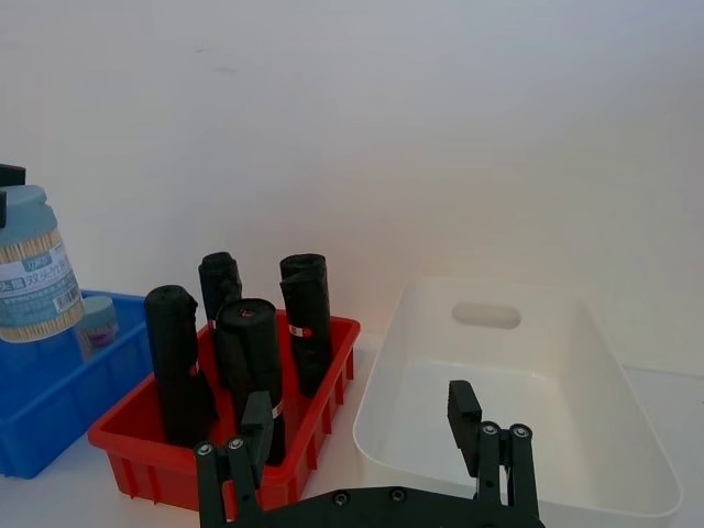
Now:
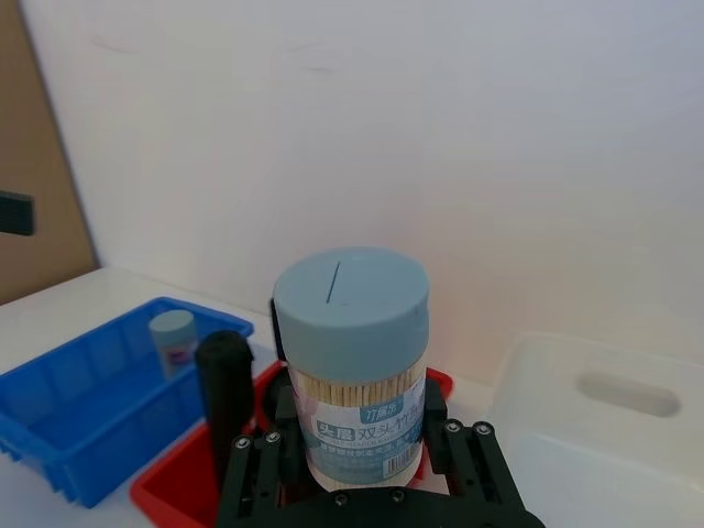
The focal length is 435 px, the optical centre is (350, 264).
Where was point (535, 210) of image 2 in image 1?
[411, 183]
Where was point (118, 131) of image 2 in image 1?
[0, 126]
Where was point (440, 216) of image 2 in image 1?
[338, 193]
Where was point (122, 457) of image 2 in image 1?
[60, 426]
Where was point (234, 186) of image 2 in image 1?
[141, 178]
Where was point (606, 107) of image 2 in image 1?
[455, 101]
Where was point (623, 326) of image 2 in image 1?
[481, 268]
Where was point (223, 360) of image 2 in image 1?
[172, 305]
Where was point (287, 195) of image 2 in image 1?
[197, 184]
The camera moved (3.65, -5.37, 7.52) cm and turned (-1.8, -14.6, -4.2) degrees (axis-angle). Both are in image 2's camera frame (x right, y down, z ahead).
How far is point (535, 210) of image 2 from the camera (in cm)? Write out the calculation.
Match in image 1: (411, 183)
Lens distortion: small
Without the rotation = (411, 183) rotated by (1.8, 14.6, 4.2) degrees = (539, 171)
Shift in y = 171 - 210 = -39 px
Pixels from centre = 171 - 264 = -93 px
Depth = (focal length * move down - pixels from centre * move ahead) / shift = (435 * (-5.37) - (-93) * 7.52) / (-39) = (-2335.95 - (-699.36)) / (-39) = -1636.59 / (-39) = 42.0 cm
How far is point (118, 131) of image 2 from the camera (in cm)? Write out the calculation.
Match in image 1: (0, 126)
Lens distortion: small
Without the rotation = (0, 126) rotated by (1.8, 14.6, 4.2) degrees = (161, 114)
Shift in x = 161 - 118 = 43 px
Pixels from centre = 161 - 350 = -189 px
Depth = (focal length * move right - pixels from centre * move ahead) / shift = (435 * 3.65 - (-189) * 7.52) / 43 = (1587.75 - (-1421.28)) / 43 = 3009.03 / 43 = 70.0 cm
